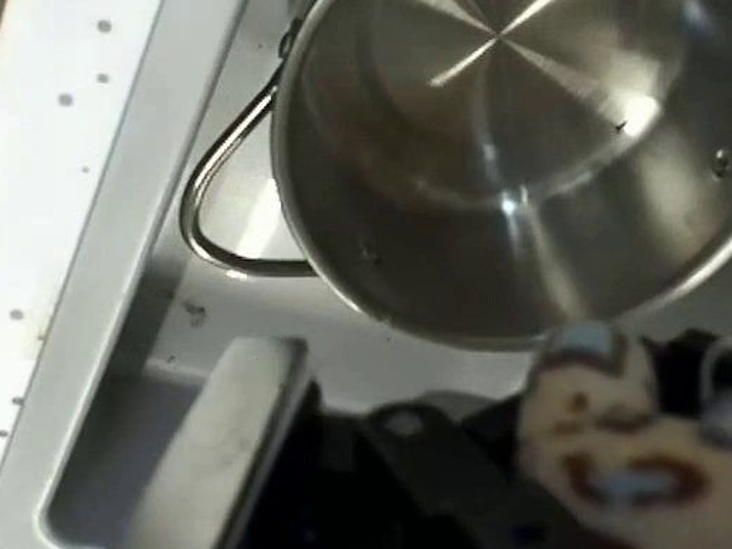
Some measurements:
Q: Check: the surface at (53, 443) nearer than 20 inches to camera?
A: Yep.
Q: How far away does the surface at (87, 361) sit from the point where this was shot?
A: Maybe 272 millimeters.
